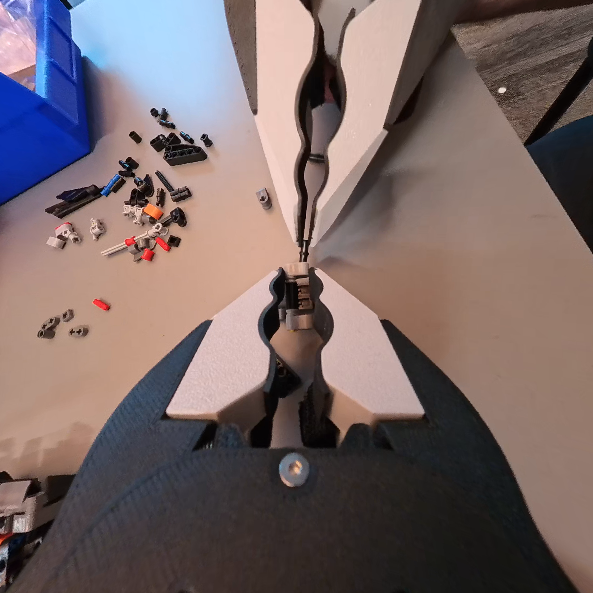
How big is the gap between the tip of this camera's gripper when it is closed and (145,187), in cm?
16.9

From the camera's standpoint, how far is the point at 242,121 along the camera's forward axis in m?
0.218

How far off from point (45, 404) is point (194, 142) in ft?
0.816

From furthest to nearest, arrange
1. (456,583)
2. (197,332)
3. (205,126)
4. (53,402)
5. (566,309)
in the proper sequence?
(205,126)
(53,402)
(566,309)
(197,332)
(456,583)

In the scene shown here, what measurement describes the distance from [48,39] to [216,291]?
31.3cm

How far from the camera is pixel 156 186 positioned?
0.737 ft

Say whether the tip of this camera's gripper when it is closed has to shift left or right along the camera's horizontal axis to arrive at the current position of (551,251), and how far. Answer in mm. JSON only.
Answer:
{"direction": "right", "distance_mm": 138}

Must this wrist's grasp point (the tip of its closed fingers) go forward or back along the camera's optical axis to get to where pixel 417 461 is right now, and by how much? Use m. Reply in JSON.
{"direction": "back", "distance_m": 0.098}

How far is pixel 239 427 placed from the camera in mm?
69

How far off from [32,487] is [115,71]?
0.407 metres

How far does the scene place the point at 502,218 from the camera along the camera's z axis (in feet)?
0.475

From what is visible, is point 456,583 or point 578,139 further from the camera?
point 578,139

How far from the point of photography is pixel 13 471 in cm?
18.4

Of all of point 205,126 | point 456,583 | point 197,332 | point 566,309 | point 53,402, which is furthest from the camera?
point 205,126

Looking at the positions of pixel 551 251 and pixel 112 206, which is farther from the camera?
pixel 112 206

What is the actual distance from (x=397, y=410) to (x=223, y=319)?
0.214ft

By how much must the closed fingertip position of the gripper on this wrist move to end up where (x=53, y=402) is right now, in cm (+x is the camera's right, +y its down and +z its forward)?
(-18.7, 9.7, 4.0)

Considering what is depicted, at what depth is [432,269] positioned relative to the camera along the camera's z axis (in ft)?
0.484

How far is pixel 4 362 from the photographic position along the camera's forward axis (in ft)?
0.708

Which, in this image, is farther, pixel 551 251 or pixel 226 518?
pixel 551 251

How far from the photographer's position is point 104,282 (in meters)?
0.211

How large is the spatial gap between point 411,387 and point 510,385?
9.5cm

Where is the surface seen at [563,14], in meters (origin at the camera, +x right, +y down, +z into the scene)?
(1.061, -1.123, 0.990)

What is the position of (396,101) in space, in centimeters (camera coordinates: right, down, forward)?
(4.2, -8.1, 10.4)

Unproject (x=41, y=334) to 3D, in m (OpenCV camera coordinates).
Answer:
(-0.211, 0.032, 0.206)

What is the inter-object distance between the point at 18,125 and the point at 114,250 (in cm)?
14.2

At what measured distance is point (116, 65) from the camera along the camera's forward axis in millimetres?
293
